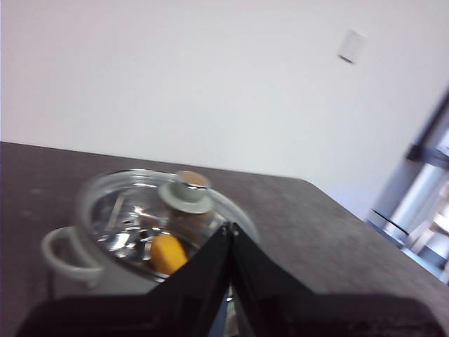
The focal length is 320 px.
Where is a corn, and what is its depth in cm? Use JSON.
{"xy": [167, 253], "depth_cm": 42.3}
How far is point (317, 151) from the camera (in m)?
1.230
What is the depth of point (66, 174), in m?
0.661
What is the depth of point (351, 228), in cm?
97.5
